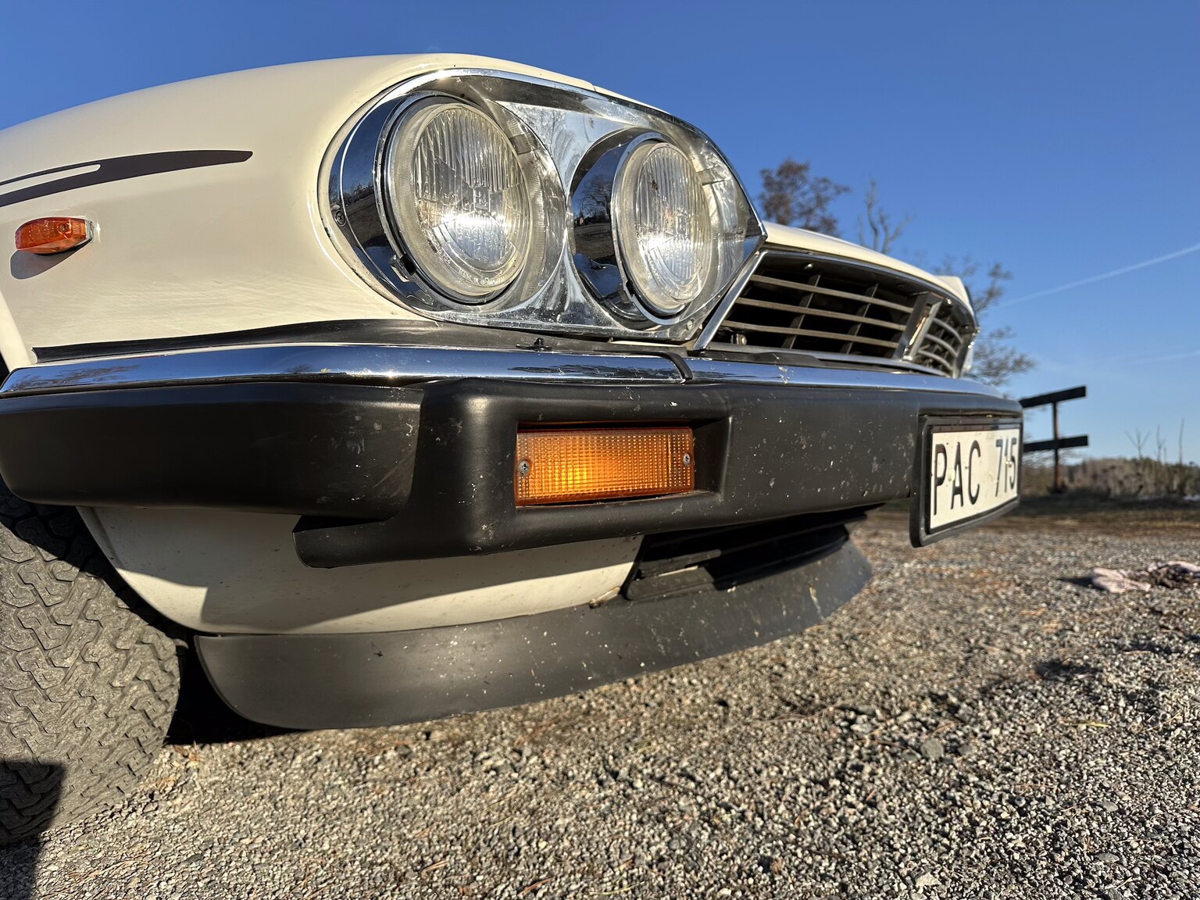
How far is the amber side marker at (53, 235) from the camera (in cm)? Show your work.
Edge pixels: (15, 235), (92, 235)
Actual size parallel to the image plane ≈ 6.8 cm
Size in pixels = 92 − 15 = 77 px
Focal length ≈ 830 px
Depth = focal length × actual size ÷ size in pixels = 830 × 6.8 ÷ 77 = 73.3 cm
